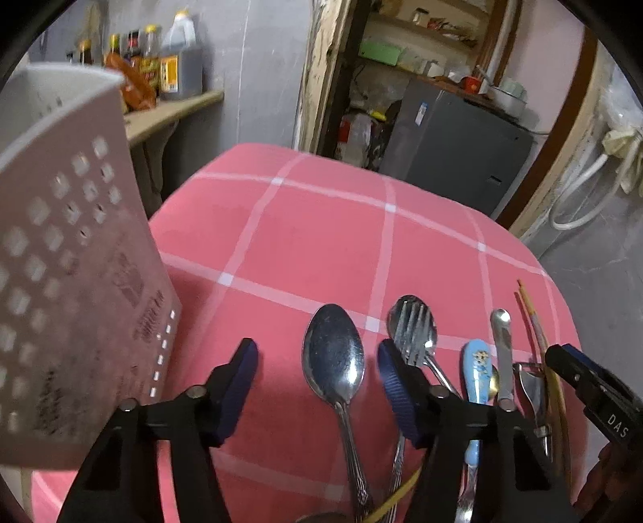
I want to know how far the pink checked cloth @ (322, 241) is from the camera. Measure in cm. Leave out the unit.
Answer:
18.3
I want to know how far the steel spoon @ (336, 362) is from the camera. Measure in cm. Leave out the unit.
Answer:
12.7
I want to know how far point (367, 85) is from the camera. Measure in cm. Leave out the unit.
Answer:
131.4
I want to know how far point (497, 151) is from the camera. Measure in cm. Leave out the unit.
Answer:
70.3
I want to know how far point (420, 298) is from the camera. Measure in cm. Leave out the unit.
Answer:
16.7
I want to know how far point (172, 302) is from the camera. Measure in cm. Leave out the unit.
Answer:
12.5
